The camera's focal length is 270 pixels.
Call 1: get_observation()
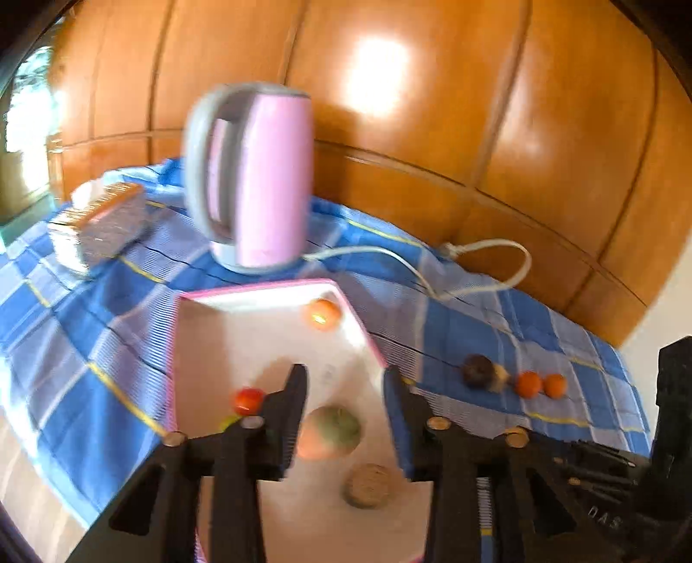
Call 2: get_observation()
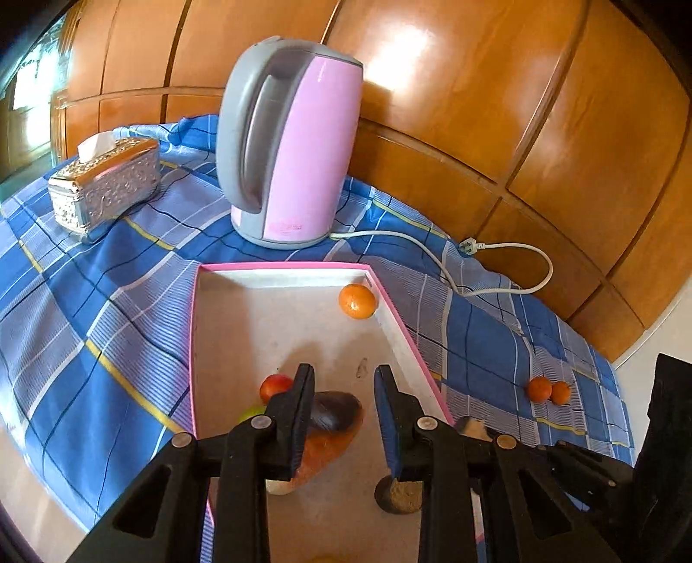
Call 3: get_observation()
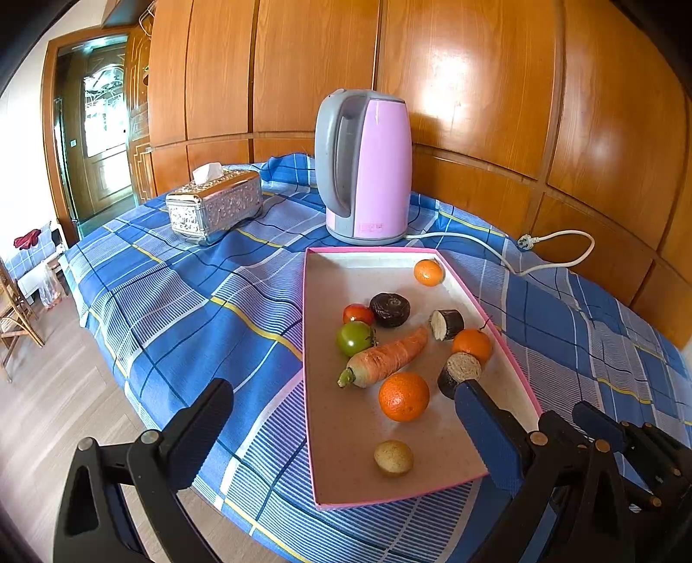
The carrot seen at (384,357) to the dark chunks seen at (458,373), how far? 6.4 centimetres
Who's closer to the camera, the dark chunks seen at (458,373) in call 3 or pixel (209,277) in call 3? The dark chunks seen at (458,373) in call 3
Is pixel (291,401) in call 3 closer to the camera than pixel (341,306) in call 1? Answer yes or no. Yes
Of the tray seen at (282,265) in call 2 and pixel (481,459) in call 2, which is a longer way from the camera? The tray seen at (282,265) in call 2
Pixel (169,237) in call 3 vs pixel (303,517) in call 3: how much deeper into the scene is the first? 29.8 centimetres
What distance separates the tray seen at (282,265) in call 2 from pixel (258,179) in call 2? 9.4 centimetres
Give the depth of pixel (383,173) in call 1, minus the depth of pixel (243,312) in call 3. 16.4 centimetres
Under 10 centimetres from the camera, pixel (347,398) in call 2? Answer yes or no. No
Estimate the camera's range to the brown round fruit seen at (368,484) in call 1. 15.2 centimetres
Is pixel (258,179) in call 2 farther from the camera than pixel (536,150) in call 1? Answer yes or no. No
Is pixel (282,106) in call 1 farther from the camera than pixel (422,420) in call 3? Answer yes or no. Yes
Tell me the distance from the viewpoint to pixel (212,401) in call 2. 16.8 centimetres
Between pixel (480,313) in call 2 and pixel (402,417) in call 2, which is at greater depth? Pixel (480,313) in call 2
